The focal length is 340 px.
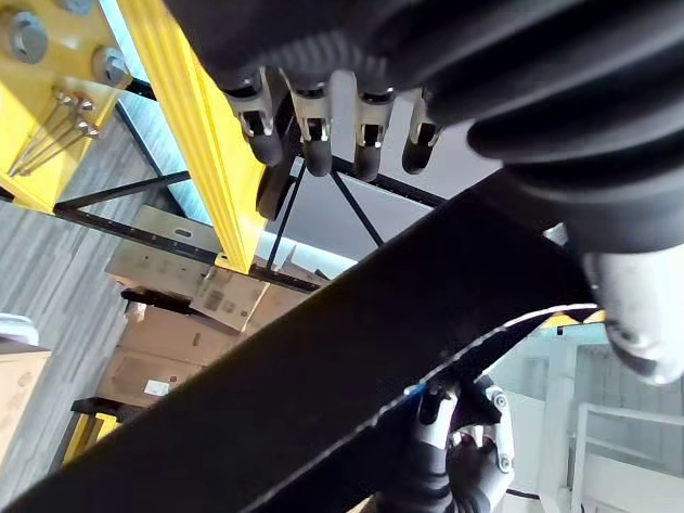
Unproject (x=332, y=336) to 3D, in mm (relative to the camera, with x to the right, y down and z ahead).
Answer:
(-3, 27, 112)

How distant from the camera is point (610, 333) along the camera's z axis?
0.339ft

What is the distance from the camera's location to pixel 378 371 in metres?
0.104

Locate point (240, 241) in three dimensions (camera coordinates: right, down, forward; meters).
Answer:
(-0.207, -0.031, 0.687)

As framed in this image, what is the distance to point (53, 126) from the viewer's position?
0.679 metres

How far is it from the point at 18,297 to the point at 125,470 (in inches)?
44.11

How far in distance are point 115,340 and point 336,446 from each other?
1713 mm

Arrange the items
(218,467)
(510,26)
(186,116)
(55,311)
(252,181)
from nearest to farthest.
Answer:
(510,26), (218,467), (186,116), (252,181), (55,311)

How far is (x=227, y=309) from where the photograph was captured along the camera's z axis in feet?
4.432

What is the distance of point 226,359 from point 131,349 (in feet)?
5.681

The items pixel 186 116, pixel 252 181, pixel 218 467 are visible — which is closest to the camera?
pixel 218 467

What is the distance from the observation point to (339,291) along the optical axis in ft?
0.393

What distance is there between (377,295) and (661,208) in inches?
2.99

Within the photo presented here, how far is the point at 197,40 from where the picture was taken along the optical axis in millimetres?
79

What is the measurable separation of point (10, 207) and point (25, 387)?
0.553m

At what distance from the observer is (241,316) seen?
1.371 meters

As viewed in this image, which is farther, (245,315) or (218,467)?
(245,315)

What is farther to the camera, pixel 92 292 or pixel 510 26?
pixel 92 292

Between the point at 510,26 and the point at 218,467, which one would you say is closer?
the point at 510,26

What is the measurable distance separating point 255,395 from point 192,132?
357 millimetres

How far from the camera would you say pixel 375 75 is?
0.230 ft

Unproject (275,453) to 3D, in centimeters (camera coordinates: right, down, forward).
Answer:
(-2.0, 5.8, 9.7)

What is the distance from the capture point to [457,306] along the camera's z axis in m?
0.111
